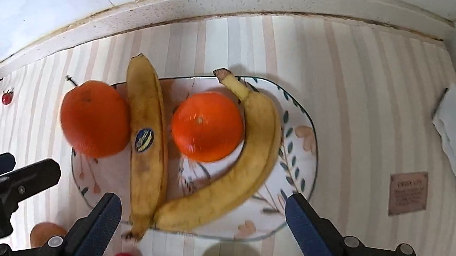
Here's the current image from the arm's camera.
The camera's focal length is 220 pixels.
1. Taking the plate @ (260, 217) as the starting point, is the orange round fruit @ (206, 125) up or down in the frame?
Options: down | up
up
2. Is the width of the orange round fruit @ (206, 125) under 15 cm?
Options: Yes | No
Yes
